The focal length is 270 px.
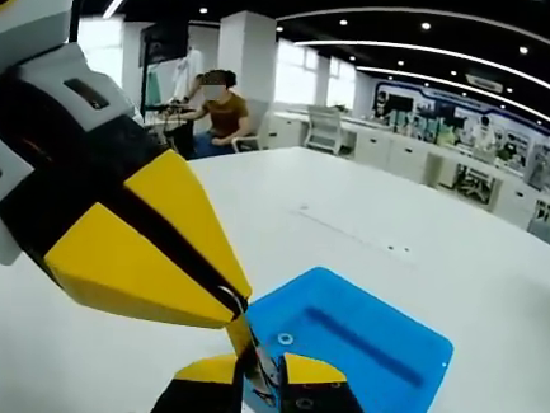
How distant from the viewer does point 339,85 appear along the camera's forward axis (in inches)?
224.12

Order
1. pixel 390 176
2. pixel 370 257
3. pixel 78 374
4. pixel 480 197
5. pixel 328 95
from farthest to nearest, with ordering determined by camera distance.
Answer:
pixel 328 95 > pixel 480 197 > pixel 390 176 > pixel 370 257 > pixel 78 374

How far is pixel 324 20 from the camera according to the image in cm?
387.3

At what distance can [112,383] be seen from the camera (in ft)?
0.56

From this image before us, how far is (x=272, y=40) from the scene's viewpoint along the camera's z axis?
4.03m

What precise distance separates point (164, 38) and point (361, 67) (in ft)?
17.46

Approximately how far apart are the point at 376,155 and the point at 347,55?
403.0 centimetres

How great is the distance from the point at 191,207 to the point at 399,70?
661.4 cm

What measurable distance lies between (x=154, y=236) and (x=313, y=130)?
10.588 feet

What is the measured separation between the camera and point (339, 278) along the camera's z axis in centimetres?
27.1

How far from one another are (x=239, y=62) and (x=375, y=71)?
3.53 m

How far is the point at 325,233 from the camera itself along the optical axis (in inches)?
18.92

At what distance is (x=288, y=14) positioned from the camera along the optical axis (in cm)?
375.0

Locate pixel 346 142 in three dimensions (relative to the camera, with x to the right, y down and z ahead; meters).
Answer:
(0.837, -0.747, 3.021)

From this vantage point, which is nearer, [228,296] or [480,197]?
[228,296]

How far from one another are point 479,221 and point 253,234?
2.183 feet

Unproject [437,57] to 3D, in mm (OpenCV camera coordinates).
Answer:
(3321, -3036, 4090)

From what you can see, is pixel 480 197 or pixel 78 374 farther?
pixel 480 197

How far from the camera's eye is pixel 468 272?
0.39 m

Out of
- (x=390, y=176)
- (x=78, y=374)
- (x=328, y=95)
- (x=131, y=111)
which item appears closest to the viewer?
(x=131, y=111)

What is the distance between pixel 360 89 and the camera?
565.5 centimetres

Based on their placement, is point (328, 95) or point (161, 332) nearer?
point (161, 332)

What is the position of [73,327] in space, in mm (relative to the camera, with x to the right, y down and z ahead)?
(-224, 132, 214)
